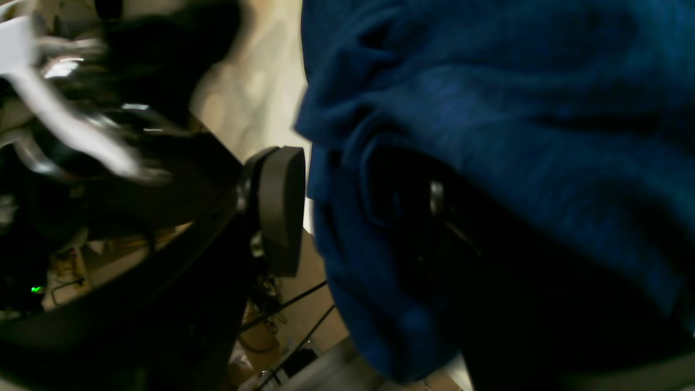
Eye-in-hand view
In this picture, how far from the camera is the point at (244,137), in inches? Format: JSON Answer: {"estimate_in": 12.0}
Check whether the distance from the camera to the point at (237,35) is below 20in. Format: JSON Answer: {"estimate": true}
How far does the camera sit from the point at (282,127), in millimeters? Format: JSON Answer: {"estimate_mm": 254}
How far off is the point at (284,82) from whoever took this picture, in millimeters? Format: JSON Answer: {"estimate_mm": 237}
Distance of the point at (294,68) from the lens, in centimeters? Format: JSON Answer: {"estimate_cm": 22.6}
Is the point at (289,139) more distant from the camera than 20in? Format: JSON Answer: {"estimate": false}
